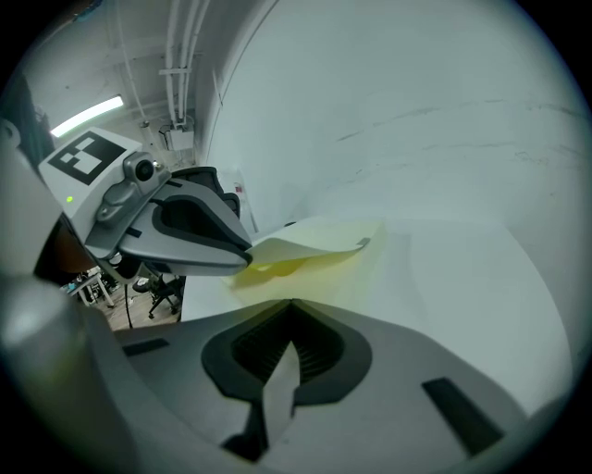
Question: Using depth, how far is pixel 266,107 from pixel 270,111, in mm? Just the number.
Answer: 54

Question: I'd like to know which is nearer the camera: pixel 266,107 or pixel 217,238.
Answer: pixel 217,238

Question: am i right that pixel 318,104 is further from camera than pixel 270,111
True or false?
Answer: false

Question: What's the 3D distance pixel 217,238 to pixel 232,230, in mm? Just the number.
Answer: 21

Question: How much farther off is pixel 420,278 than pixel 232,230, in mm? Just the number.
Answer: 56

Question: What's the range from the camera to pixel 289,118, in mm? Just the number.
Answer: 585

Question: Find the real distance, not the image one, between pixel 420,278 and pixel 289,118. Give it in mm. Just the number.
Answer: 806

